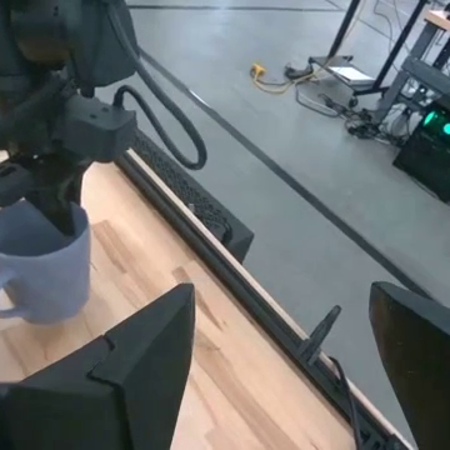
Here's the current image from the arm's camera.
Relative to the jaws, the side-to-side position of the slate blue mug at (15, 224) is 22 cm left.
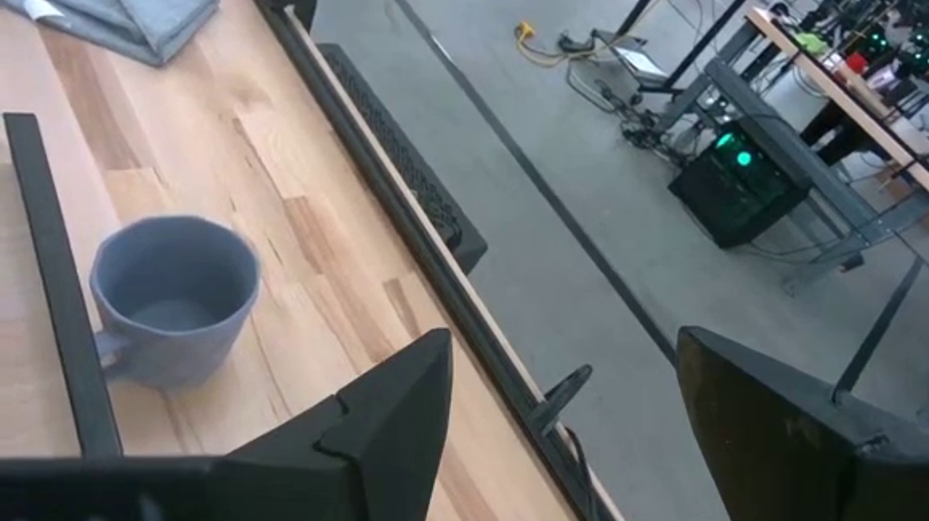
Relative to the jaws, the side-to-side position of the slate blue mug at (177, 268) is 24 cm left.
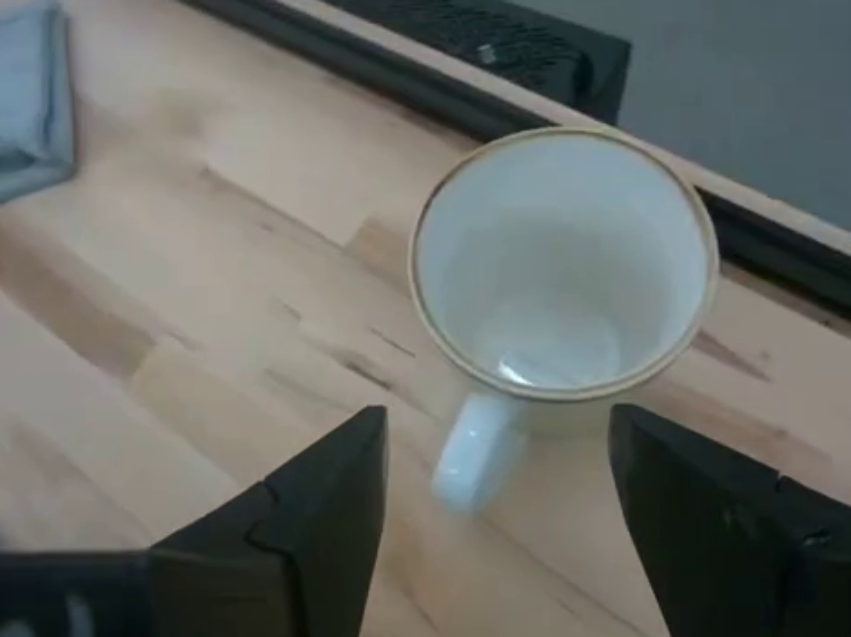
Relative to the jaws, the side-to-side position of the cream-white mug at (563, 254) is 3 cm right.
